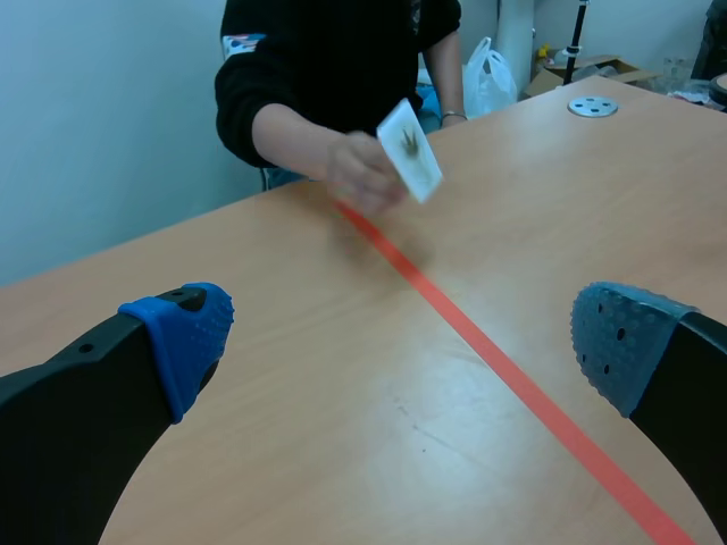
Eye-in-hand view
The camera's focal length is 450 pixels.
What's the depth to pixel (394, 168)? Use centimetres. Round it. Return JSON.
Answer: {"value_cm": 46}
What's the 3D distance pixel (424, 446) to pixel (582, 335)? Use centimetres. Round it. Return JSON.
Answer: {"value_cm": 27}
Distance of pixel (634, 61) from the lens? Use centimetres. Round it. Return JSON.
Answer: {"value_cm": 239}
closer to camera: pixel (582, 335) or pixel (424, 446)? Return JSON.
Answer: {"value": "pixel (582, 335)"}
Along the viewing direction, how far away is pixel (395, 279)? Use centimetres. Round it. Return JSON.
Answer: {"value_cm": 49}
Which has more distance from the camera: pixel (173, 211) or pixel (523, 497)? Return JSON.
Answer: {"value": "pixel (173, 211)"}
